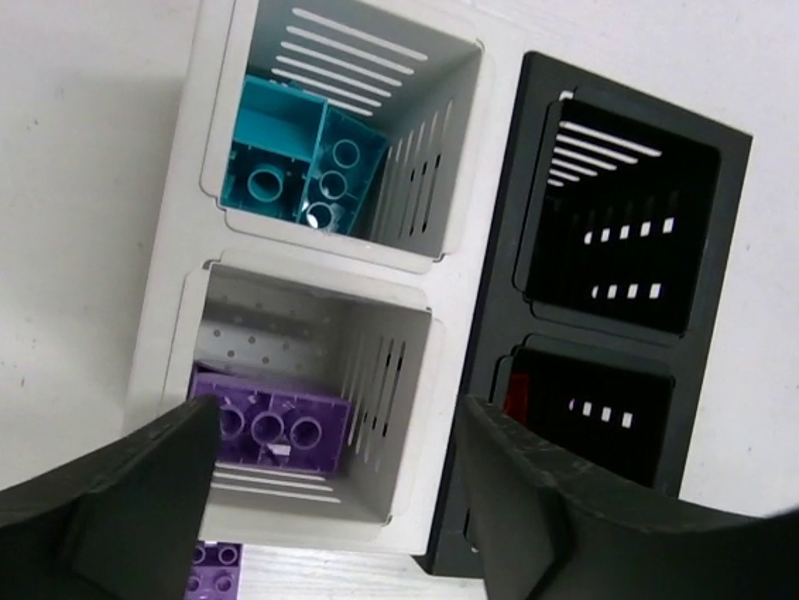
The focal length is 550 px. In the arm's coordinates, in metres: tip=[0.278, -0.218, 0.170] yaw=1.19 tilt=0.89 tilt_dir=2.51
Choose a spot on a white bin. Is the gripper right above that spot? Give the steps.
White bin: at (397, 292)
Spot straight below the gripper: (284, 378)
Gap right in the picture ~ 0.029 m
Gap up in the picture ~ 0.033 m
Picture right, in the arm's axes = (cos(yaw), sin(yaw)) = (cos(1.19), sin(1.19)) = (0.372, 0.928)
Picture up, in the arm's axes = (-sin(yaw), cos(yaw)) = (-0.928, 0.372)
Move = gap right * picture right + gap up * picture up = 0.029 * (0.372, 0.928) + 0.033 * (-0.928, 0.372) = (-0.020, 0.039) m
Goal = tip + move = (0.278, -0.218) + (-0.020, 0.039) = (0.258, -0.179) m
Length of the move = sqrt((-0.020)**2 + 0.039**2) = 0.044 m
Lined up (within 0.02 m)? 0.044 >= 0.02, so no
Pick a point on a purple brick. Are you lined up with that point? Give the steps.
Purple brick: at (281, 427)
Spot straight below the gripper: (284, 378)
Gap right in the picture ~ -0.003 m
Gap up in the picture ~ -0.017 m
Picture right, in the arm's axes = (cos(yaw), sin(yaw)) = (cos(1.19), sin(1.19)) = (0.372, 0.928)
Picture up, in the arm's axes = (-sin(yaw), cos(yaw)) = (-0.928, 0.372)
Move = gap right * picture right + gap up * picture up = -0.003 * (0.372, 0.928) + (-0.017) * (-0.928, 0.372) = (0.015, -0.009) m
Goal = tip + move = (0.278, -0.218) + (0.015, -0.009) = (0.293, -0.227) m
Length of the move = sqrt(0.015**2 + (-0.009)**2) = 0.017 m
Lined up (within 0.02 m)? 0.017 < 0.02, so yes
